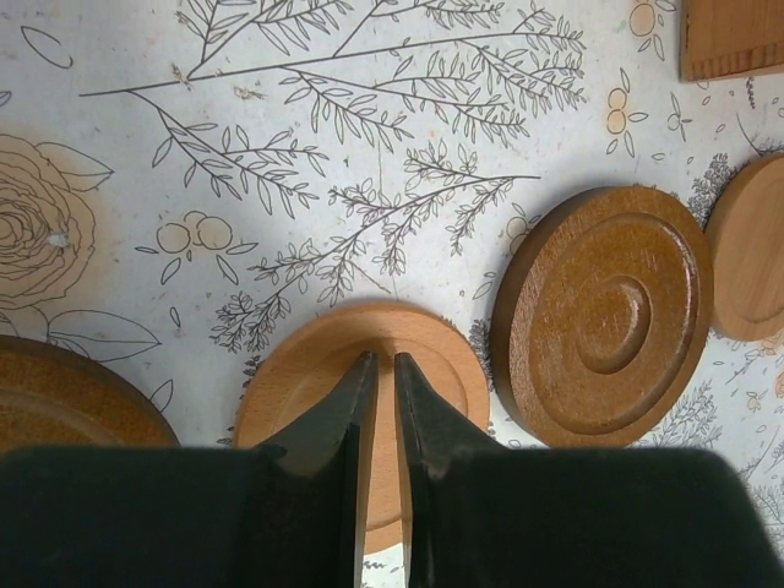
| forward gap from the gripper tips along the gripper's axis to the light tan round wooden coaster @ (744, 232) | 0.078 m |
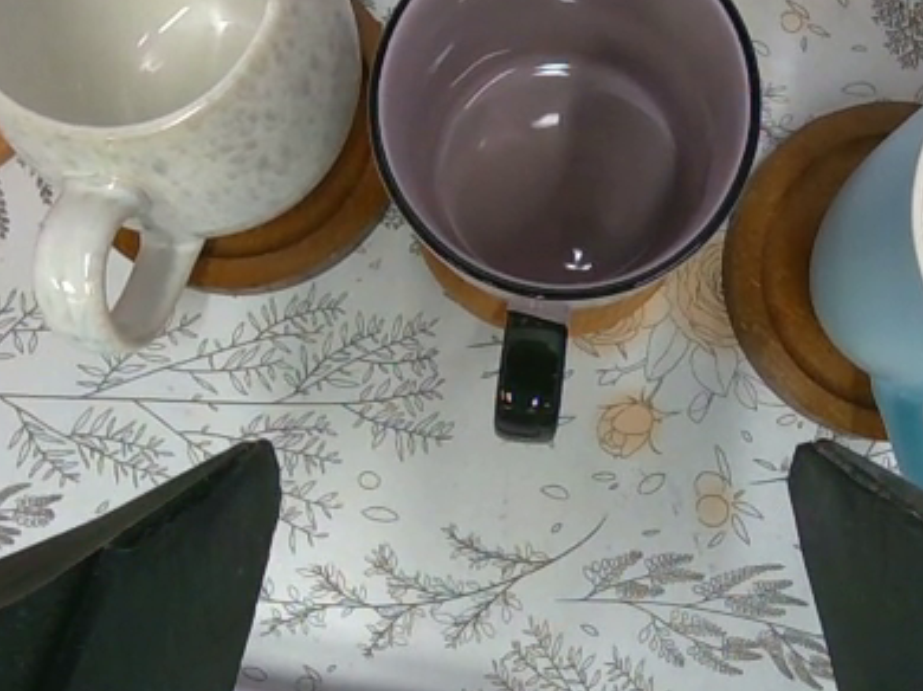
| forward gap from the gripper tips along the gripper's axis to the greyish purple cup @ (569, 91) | 0.164 m |
